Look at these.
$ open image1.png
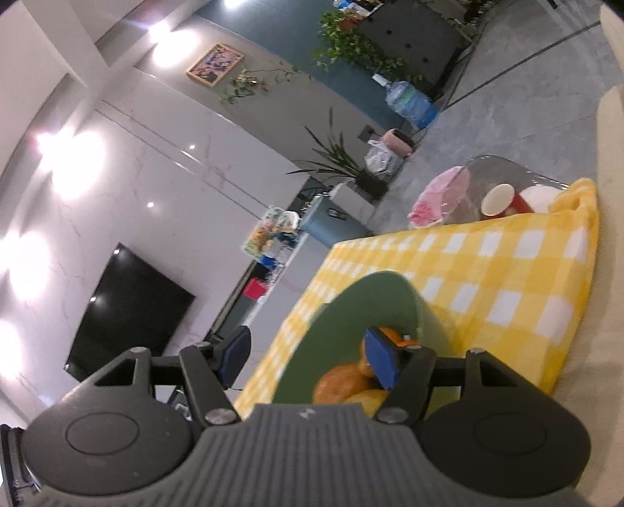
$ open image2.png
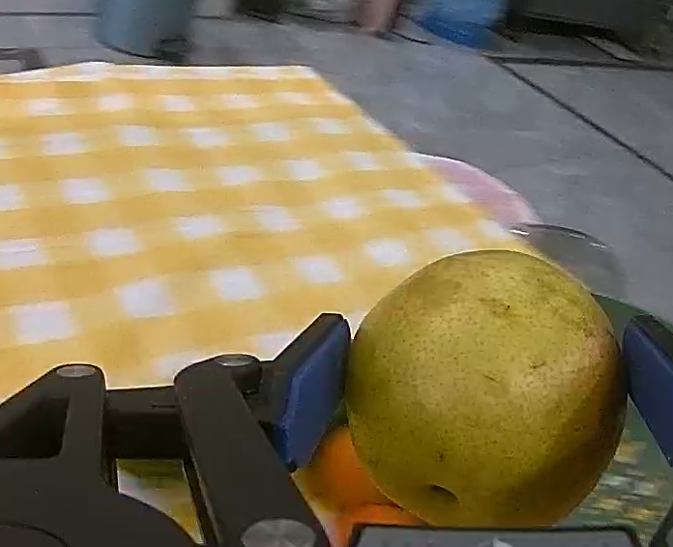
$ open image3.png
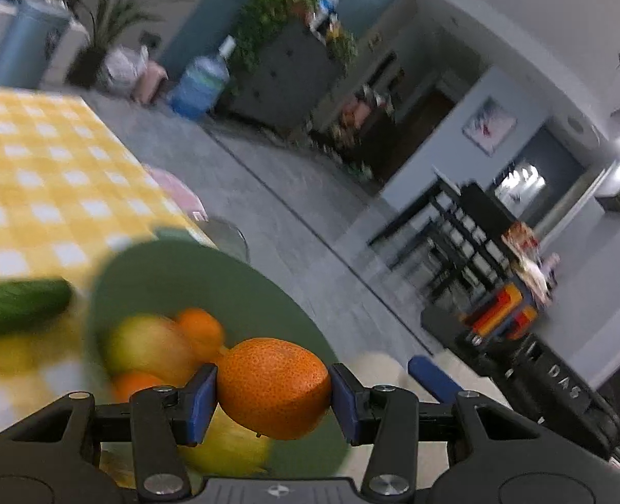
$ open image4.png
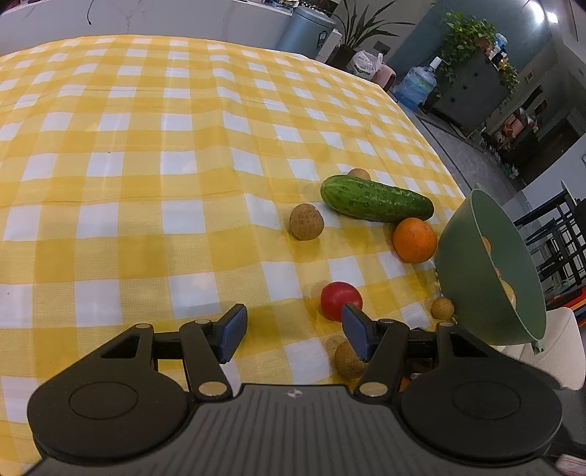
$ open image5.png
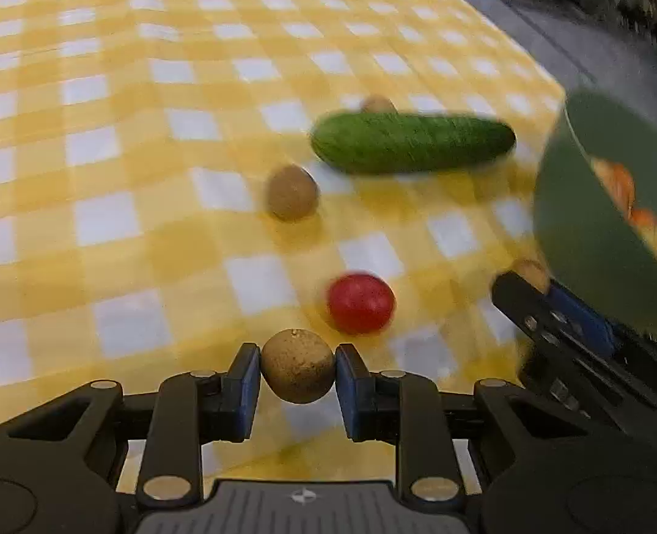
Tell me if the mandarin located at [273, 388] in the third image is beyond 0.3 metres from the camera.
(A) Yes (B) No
(B) No
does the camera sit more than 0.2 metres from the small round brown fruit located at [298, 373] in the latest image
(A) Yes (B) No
(B) No
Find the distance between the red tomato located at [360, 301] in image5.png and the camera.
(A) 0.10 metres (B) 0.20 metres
(B) 0.20 metres
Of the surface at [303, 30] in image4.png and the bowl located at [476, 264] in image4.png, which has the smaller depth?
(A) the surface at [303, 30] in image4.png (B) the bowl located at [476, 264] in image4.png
(B) the bowl located at [476, 264] in image4.png
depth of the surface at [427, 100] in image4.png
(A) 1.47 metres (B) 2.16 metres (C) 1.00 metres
(B) 2.16 metres
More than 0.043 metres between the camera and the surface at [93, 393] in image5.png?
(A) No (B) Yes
(B) Yes
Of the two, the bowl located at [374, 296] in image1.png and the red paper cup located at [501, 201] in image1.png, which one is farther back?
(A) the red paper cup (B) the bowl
(A) the red paper cup
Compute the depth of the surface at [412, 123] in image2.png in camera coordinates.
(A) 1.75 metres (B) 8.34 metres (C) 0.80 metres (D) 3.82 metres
(A) 1.75 metres
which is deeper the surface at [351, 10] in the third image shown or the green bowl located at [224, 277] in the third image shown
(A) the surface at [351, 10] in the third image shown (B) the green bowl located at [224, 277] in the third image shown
(A) the surface at [351, 10] in the third image shown
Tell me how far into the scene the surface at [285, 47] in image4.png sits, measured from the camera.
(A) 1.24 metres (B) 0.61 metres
(A) 1.24 metres
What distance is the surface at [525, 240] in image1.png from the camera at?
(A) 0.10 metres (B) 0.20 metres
(B) 0.20 metres
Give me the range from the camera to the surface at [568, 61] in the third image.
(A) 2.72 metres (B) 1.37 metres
(A) 2.72 metres
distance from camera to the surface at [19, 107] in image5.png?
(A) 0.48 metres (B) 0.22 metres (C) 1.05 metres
(B) 0.22 metres
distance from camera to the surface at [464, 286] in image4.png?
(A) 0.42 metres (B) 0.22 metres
(B) 0.22 metres
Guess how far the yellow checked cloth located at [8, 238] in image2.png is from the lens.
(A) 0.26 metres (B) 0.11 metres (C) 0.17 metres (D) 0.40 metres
(D) 0.40 metres
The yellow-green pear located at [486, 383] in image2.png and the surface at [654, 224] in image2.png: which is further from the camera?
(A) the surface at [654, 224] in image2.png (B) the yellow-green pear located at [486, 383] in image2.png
(A) the surface at [654, 224] in image2.png
